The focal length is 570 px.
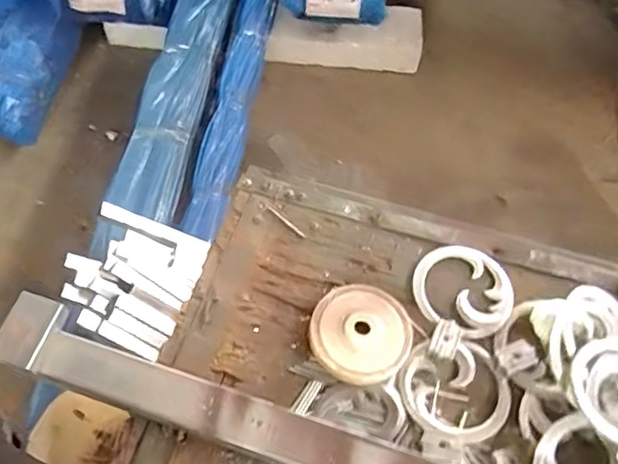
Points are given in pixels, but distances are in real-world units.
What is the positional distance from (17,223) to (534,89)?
1.565 m

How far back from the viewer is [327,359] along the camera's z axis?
0.535 meters

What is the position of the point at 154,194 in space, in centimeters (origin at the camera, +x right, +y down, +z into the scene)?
(-34.7, -8.4, 125.9)

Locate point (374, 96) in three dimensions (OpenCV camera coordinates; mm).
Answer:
(209, -433, 1837)

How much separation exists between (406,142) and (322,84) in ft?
1.125

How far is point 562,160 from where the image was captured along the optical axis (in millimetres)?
1722

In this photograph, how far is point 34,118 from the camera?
1.448 metres

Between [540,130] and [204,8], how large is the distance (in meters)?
1.052

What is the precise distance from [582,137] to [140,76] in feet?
4.463

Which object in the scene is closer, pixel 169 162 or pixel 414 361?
pixel 414 361

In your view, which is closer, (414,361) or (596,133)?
(414,361)

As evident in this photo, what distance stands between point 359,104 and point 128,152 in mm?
823

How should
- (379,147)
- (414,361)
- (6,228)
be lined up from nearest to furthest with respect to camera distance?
(414,361) < (6,228) < (379,147)

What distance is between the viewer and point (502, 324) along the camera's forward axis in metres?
0.576

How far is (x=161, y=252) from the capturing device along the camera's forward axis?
1.098 m

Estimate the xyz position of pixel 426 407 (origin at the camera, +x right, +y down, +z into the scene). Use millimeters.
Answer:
(107, 160, 527)

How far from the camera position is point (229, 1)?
62.65 inches

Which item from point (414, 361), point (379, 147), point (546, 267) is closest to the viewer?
point (414, 361)

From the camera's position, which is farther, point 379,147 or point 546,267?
point 379,147

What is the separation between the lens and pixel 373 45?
1.793m

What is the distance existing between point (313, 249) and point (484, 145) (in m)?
1.280

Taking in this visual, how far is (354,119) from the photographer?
1879 mm

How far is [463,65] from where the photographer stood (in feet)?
6.101
